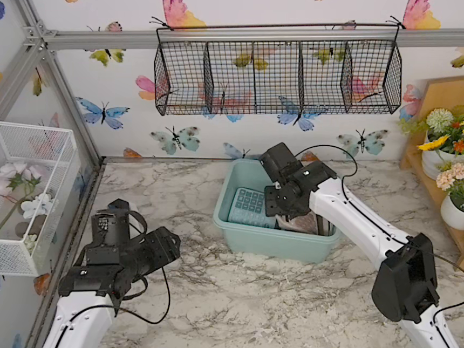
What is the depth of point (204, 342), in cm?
88.5
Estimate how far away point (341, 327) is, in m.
0.908
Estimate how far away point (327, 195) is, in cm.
70.2
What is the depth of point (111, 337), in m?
0.891
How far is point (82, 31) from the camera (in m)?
0.958
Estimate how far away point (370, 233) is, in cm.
64.5
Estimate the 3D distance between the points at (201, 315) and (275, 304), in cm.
17.0
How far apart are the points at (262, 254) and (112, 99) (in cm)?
58.8
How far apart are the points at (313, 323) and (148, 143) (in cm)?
71.8
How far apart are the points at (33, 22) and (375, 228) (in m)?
0.866
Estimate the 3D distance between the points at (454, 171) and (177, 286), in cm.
68.8
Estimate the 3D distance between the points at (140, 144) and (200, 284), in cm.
50.9
